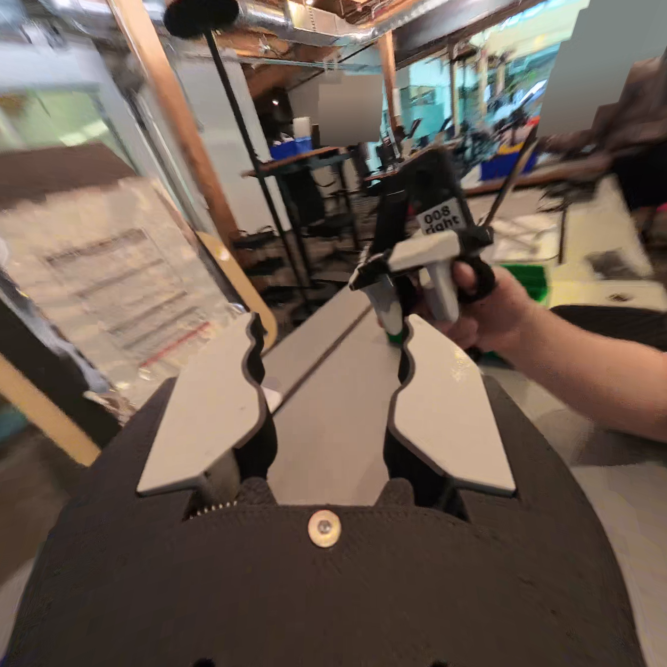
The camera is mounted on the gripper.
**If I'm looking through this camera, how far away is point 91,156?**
0.434m

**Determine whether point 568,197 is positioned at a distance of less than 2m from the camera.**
yes

